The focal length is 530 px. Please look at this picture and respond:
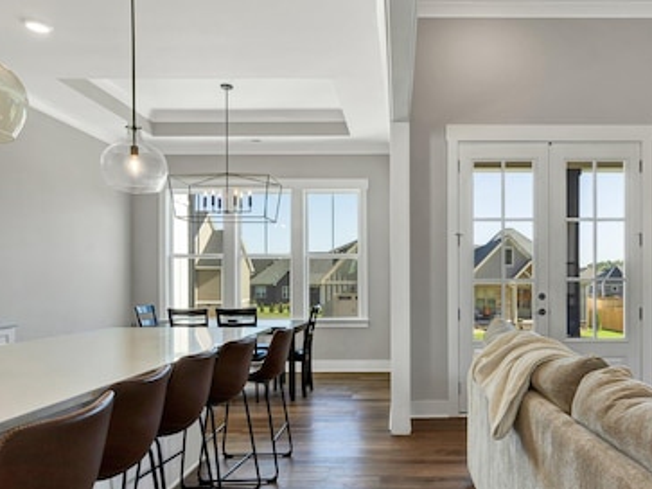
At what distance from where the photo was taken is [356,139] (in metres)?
6.62

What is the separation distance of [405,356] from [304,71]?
7.94ft

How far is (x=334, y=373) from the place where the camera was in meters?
6.71

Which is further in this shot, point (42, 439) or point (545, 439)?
point (545, 439)

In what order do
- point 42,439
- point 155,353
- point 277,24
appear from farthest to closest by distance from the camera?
point 277,24 > point 155,353 > point 42,439

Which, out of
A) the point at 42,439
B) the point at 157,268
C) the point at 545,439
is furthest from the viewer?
the point at 157,268

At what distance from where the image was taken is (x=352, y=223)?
712cm

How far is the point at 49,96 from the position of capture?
17.6ft

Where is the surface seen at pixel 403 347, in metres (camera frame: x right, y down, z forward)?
(0.61, 0.80, 4.01)

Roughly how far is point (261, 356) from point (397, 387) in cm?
140

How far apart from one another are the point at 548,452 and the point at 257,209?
626cm

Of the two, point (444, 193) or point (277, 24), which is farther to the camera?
point (444, 193)

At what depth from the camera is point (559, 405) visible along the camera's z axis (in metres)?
1.52

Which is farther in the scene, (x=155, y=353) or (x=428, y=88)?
(x=428, y=88)

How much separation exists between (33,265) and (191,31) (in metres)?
3.02

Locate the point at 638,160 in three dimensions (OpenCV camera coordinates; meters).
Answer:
(2.61, -0.70, 4.13)

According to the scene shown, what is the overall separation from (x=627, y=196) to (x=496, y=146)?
1176 millimetres

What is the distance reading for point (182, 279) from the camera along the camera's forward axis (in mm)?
7394

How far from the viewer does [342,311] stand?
7.07m

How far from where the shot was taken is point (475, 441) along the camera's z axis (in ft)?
8.44

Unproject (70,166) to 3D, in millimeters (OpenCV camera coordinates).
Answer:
(-2658, -806, 6157)

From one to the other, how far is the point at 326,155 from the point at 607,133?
12.3ft

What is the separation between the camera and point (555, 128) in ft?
13.9
